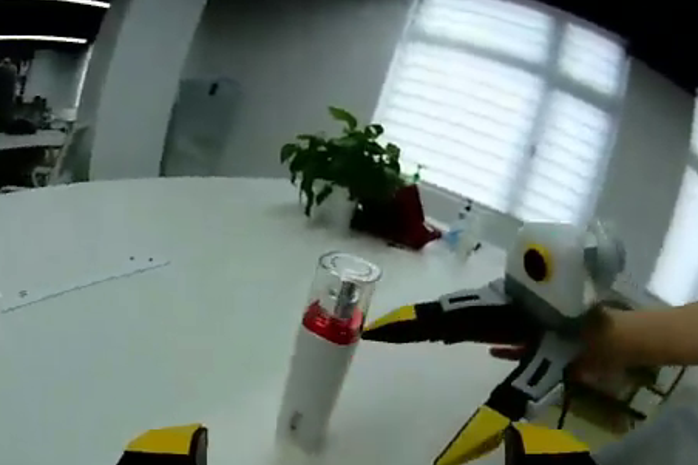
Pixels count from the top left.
(1) Suppose the bottle at (345, 280) were placed in the plant at (352, 161)'s spot. Would it appear larger in the camera image than it does now?
Solution: No.
(2) Does reaching the plant at (352, 161) with the camera take a longer move than reaching the bottle at (345, 280)?
Solution: Yes.
(3) Which of the plant at (352, 161) or the bottle at (345, 280) leaves more empty space between itself and the bottom of the image?
Solution: The plant.
